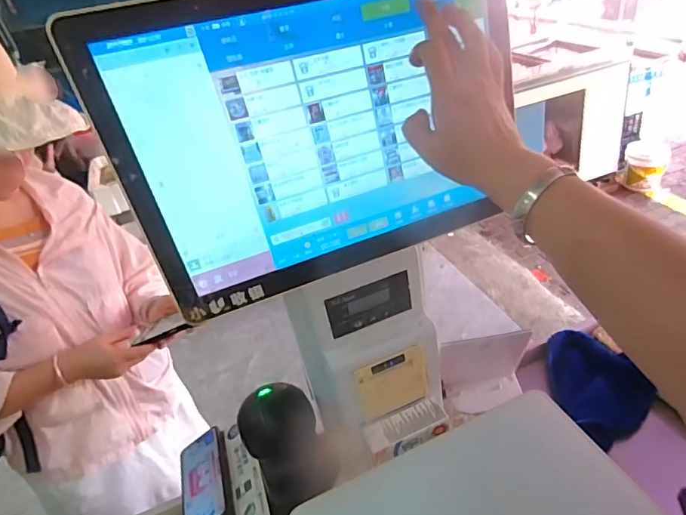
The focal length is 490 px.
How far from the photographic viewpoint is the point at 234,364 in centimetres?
244.4

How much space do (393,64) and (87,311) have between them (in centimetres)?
76.5

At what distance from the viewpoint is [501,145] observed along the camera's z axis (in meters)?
0.377

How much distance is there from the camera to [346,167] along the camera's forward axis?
46.5 centimetres

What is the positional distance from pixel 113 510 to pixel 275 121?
964mm

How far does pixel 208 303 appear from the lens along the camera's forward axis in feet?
1.506

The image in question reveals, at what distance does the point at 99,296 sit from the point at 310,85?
28.58 inches

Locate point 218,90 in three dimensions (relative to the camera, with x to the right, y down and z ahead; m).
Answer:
(-0.096, -0.131, 0.412)

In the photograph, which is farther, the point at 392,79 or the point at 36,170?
the point at 36,170

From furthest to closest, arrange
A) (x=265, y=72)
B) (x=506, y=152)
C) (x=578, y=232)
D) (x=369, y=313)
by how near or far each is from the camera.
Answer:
1. (x=369, y=313)
2. (x=265, y=72)
3. (x=506, y=152)
4. (x=578, y=232)

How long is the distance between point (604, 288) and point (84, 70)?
38.9 centimetres

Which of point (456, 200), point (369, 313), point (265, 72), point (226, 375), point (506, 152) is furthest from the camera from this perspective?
point (226, 375)

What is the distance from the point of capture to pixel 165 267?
440 mm

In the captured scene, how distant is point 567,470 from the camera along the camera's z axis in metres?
0.507

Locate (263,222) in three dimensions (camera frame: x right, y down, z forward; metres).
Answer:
(-0.070, -0.031, 0.457)

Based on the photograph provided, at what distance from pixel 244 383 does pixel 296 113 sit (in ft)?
6.645

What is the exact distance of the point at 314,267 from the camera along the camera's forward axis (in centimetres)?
48.4

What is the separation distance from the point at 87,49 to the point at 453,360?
523 mm

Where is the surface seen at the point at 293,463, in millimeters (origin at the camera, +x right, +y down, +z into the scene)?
(-63, 271, 635)

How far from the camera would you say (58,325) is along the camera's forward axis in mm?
898

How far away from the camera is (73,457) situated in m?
0.955

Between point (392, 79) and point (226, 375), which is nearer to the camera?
point (392, 79)

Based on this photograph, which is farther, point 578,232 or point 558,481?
point 558,481
